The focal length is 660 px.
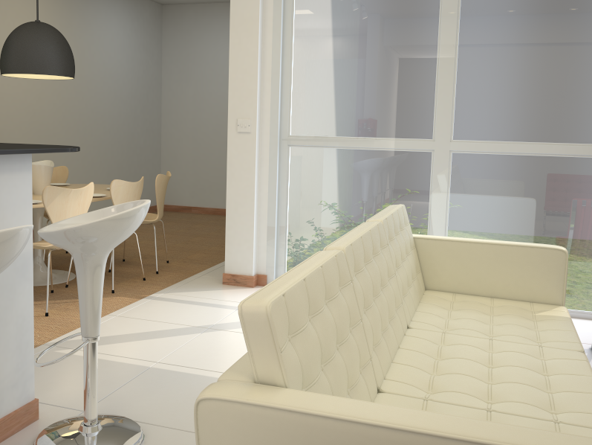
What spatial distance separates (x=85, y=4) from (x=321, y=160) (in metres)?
4.52

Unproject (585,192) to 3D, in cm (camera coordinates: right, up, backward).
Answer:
(209, 22, -485)

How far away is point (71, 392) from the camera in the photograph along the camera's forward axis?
3.23 meters

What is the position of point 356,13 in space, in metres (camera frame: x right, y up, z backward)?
(0.48, 1.65, -5.16)

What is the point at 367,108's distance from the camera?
5.22 metres

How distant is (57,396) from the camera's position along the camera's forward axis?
3.18 meters

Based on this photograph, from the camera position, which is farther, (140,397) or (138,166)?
(138,166)

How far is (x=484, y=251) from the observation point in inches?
143

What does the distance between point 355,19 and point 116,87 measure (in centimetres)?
477

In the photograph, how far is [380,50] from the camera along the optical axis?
514cm

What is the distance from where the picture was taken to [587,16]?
4704 millimetres

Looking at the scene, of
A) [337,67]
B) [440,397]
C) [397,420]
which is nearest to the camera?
[397,420]

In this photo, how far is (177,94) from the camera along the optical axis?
33.0 ft

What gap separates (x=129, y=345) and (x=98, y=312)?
137 centimetres

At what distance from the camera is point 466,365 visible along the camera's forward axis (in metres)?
2.55

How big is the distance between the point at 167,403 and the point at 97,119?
20.2 feet

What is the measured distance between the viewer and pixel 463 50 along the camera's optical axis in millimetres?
4969

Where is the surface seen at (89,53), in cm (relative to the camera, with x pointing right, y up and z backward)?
(-264, 215, -824)

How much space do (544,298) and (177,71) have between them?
25.2ft

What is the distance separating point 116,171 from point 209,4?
2.91 m

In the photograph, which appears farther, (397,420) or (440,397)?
(440,397)

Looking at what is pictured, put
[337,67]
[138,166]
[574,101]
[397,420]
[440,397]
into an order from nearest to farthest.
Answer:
[397,420]
[440,397]
[574,101]
[337,67]
[138,166]

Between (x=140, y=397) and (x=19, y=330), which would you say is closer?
(x=19, y=330)
